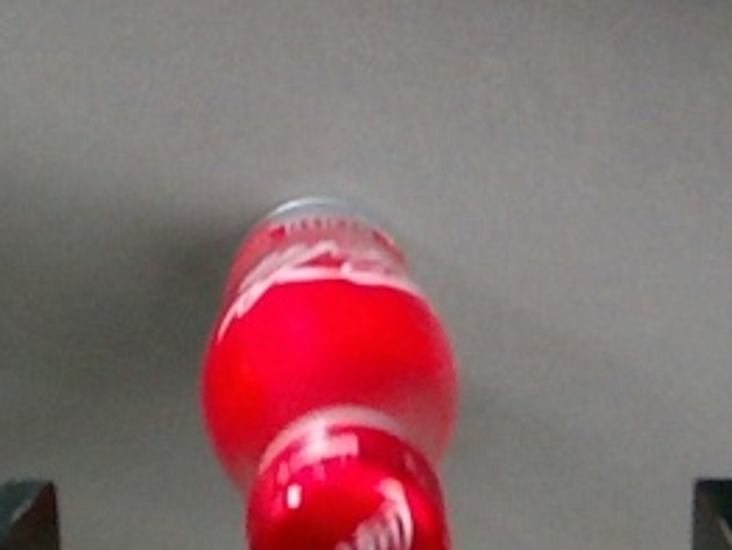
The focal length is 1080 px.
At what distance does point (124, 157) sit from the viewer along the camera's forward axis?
0.31 metres

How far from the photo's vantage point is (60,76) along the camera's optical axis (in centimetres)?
30.0

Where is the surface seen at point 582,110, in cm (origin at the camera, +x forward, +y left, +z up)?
(31.7, -6.5, 4.9)

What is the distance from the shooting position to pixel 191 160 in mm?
308

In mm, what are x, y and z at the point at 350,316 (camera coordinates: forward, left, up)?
(199, 3, -7)

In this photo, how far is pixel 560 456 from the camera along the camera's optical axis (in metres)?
0.34

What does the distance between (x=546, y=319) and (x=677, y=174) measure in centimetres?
6.0

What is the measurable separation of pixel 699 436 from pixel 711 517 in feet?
0.73

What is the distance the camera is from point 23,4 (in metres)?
0.30

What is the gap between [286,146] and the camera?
31.0 centimetres

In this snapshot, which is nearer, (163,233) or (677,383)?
(163,233)

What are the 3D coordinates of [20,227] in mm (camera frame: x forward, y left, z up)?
(307, 96, 14)

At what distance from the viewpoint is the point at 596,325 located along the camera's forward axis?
329mm

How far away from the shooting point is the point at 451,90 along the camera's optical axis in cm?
31.2

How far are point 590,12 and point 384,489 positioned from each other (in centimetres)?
20.4

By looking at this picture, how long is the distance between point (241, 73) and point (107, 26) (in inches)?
1.55

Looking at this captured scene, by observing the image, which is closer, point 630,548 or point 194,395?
point 194,395

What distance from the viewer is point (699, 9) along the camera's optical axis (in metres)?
0.32

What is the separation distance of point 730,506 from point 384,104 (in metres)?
0.20

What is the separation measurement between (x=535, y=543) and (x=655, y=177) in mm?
118
